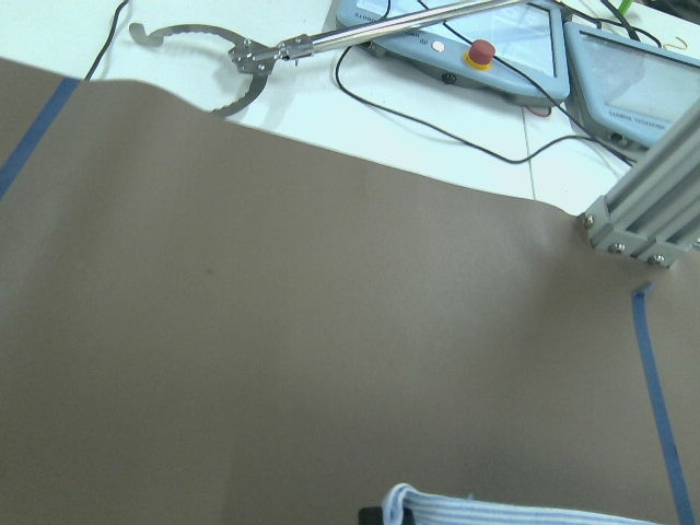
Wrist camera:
If I'm looking through this camera, how far away is pixel (189, 352) (centimeters)? Round it.
Answer:
The depth is 25 centimeters.
If I'm looking through this camera, how far away is pixel (439, 399) (centimeters)? Round it.
Answer:
The depth is 27 centimeters.
If I'm looking through this camera, how far away is pixel (599, 434) (centimeters)? Round it.
Answer:
The depth is 28 centimeters.
If I'm looking through this camera, how far away is pixel (183, 241) (centimeters)? Round it.
Answer:
The depth is 28 centimeters.
If I'm looking through this camera, how far away is pixel (205, 394) (centimeters)? Round it.
Answer:
The depth is 24 centimeters.
